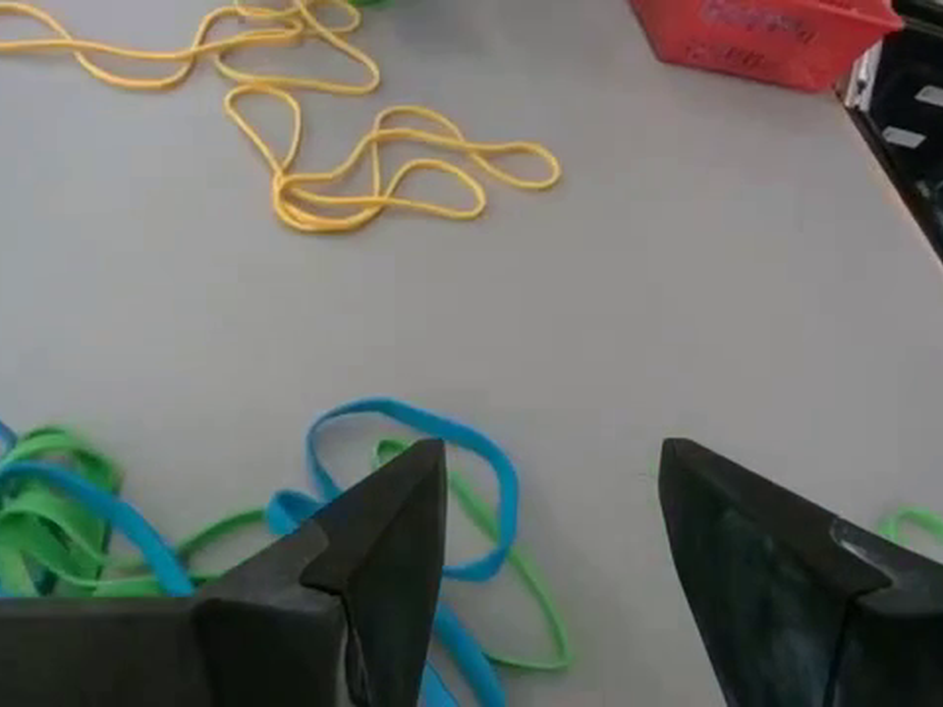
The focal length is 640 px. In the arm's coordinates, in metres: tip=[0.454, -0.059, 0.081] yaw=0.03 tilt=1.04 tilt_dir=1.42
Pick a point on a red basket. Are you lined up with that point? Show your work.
Red basket: pixel (788, 42)
Spot straight below the gripper: (448, 605)
Gap right in the picture ≈ 0.182 m
Gap up in the picture ≈ 0.331 m
Picture right, in the arm's axes = (cos(yaw), sin(yaw)) = (cos(0.03), sin(0.03)) = (1.000, 0.030)
Picture up, in the arm's axes = (-sin(yaw), cos(yaw)) = (-0.030, 1.000)
Move = gap right × picture right + gap up × picture up = 0.182 × (1.000, 0.030) + 0.331 × (-0.030, 1.000) = (0.172, 0.336) m
Goal = tip + move = (0.454, -0.059) + (0.172, 0.336) = (0.626, 0.277) m
Length of the move = √(0.172² + 0.336²) = 0.377 m
Lined up (within 0.02 m)? 0.377 ≥ 0.02, so no
